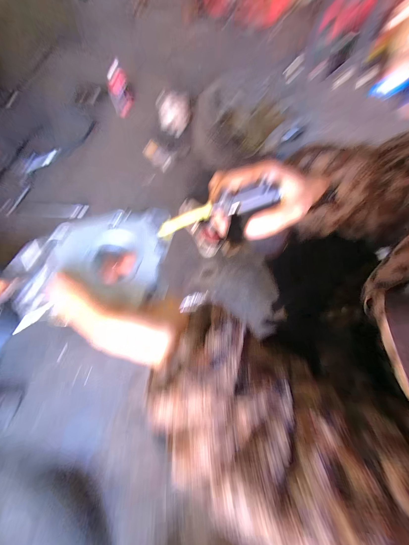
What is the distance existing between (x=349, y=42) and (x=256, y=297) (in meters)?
2.123

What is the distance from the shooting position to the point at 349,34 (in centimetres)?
136.7

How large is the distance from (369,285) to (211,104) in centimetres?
114.8

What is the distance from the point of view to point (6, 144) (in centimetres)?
100.1

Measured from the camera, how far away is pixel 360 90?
56.13 inches

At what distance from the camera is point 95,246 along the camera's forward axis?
195 mm

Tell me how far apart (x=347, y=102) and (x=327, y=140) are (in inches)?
21.00

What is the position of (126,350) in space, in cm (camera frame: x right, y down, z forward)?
(-6.8, 6.9, 16.0)

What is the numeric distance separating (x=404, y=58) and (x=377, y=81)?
0.574 ft

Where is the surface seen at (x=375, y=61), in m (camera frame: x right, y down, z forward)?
(1.280, -1.584, 1.367)

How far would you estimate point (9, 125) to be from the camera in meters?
0.993

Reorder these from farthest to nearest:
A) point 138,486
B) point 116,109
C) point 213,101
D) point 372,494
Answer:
point 116,109 → point 213,101 → point 138,486 → point 372,494

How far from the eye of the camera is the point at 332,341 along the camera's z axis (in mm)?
296

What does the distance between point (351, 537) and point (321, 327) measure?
0.227 m

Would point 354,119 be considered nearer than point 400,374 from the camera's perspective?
No

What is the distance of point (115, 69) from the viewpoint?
1015 mm

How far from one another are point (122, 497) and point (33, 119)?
1772 millimetres

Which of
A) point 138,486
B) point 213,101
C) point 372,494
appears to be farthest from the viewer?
point 213,101

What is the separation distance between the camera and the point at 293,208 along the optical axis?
0.644 ft

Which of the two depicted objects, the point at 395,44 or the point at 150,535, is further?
the point at 395,44

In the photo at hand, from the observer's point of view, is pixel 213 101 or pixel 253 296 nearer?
pixel 253 296

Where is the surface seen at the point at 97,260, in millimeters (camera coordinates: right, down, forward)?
(-113, -13, 193)

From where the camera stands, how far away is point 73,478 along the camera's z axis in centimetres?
55.1
